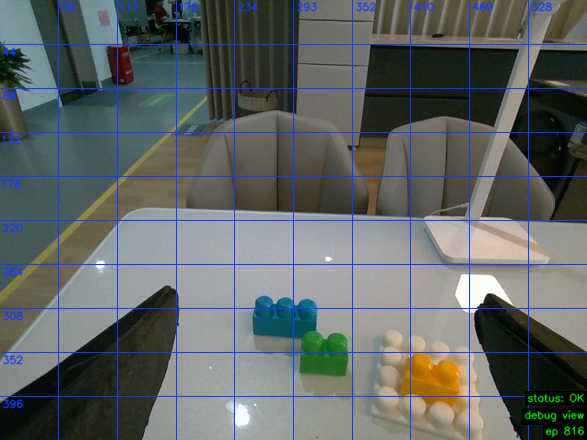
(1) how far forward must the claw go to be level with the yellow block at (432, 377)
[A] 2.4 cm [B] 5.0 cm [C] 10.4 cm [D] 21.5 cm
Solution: D
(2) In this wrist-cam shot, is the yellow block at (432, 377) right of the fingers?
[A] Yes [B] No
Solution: A
